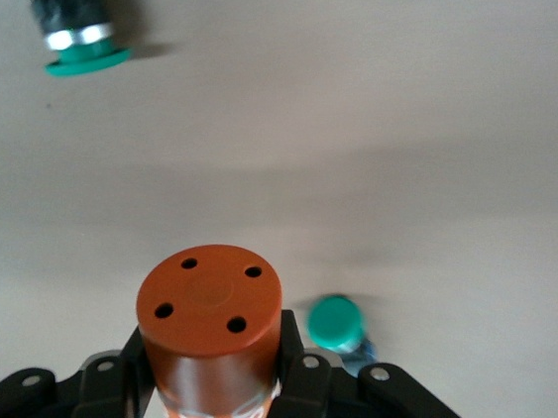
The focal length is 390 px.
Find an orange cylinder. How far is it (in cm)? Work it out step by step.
Pixel: (208, 306)
Edges: (139, 330), (279, 331)
Size in the image = sqrt((279 - 139)^2 + (331 - 330)^2) = 140 px
Actual size: about 4.1 cm
Depth = focal length * actual size / size in the image = 390 * 4.1 / 140 = 11.4 cm
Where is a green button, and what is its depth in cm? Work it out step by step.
Pixel: (336, 328)
Edges: (309, 314), (365, 332)
Size in the image = sqrt((365 - 309)^2 + (332 - 314)^2) = 59 px
Actual size: about 3.7 cm
Depth = focal length * actual size / size in the image = 390 * 3.7 / 59 = 24.5 cm
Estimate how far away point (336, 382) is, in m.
0.11
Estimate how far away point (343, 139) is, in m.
0.20
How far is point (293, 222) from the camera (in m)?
0.24
